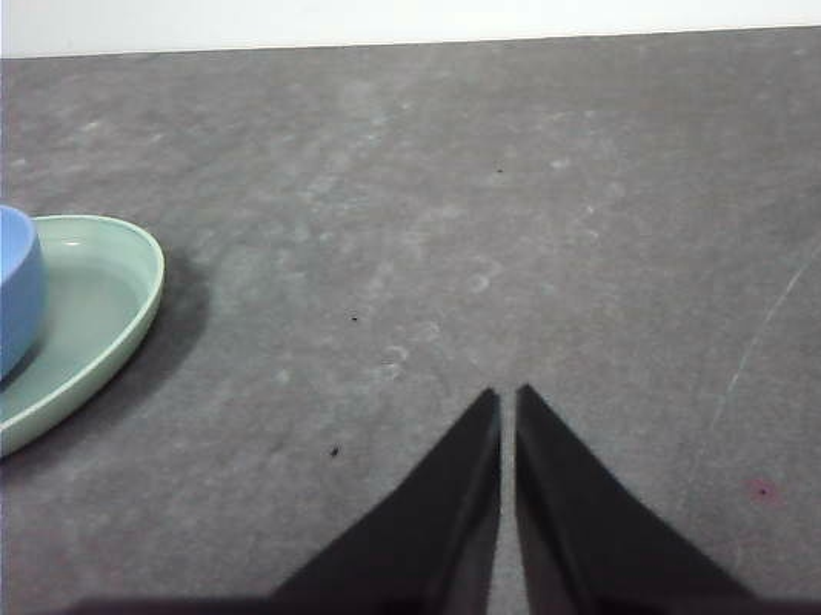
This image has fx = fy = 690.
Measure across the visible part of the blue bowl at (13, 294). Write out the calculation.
Real size ≈ 6.9 cm
Edges: (22, 212), (22, 359)
Apparent size = 359 − 212 = 147 px
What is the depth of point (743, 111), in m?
0.512
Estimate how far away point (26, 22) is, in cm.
76.7
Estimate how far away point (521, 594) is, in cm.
21.8
